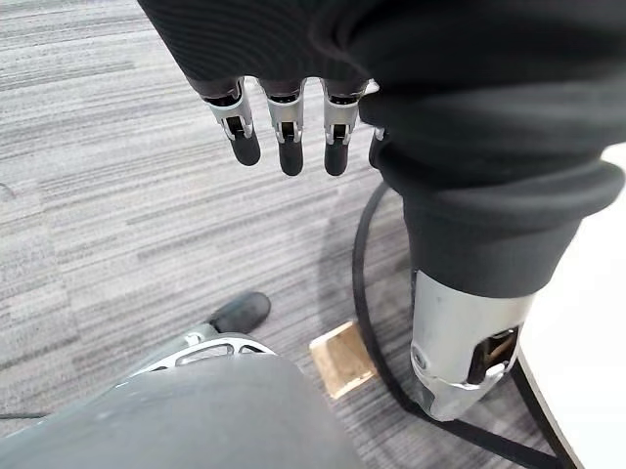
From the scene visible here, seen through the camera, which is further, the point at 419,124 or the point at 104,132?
the point at 104,132

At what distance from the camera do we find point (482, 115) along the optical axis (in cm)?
5.1

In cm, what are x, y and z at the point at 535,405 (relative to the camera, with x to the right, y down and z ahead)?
(19.3, 14.6, 27.0)

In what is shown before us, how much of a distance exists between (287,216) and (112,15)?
1.893ft

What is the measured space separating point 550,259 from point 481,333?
1.13 inches

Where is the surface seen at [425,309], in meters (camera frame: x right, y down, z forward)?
(0.032, 0.020, 0.093)

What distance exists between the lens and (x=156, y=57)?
63.1cm

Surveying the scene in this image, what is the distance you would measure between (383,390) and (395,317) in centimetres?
14.0

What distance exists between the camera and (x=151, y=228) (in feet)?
1.791

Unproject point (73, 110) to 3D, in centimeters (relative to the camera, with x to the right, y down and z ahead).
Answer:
(-47.6, -25.5, 56.4)

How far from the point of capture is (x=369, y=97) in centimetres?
6.9

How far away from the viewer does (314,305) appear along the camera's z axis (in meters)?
0.585

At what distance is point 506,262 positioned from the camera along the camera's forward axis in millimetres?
71

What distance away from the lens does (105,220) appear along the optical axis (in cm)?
53.2

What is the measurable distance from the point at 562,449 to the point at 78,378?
63.5 centimetres

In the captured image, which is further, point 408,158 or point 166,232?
point 166,232

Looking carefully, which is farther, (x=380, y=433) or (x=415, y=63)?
(x=380, y=433)

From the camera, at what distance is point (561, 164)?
0.056 m

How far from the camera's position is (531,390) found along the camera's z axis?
0.878 ft

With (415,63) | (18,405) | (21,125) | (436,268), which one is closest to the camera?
(415,63)

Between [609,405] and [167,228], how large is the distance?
64.7 cm

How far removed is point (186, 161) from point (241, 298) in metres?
0.296

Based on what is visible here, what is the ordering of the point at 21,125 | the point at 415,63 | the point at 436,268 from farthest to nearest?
1. the point at 21,125
2. the point at 436,268
3. the point at 415,63
